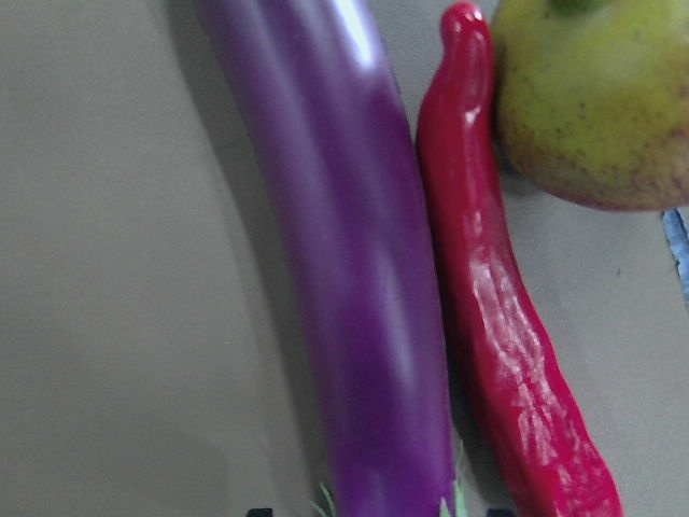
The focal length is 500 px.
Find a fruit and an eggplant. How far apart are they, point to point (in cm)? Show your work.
Fruit: pixel (593, 98), depth ≈ 12.0 cm
Eggplant: pixel (367, 268), depth ≈ 13.1 cm
Offset across the image ≈ 6.8 cm
Depth offset = 13.1 - 12.0 = 1.1 cm
Straight-line distance = sqrt(offset across the image^2 + depth offset^2) = sqrt(6.8^2 + 1.1^2) = 6.9 cm
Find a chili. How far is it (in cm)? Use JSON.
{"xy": [505, 324], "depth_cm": 15.1}
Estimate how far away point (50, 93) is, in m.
0.14
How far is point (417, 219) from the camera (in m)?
0.14
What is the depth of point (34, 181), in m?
0.14
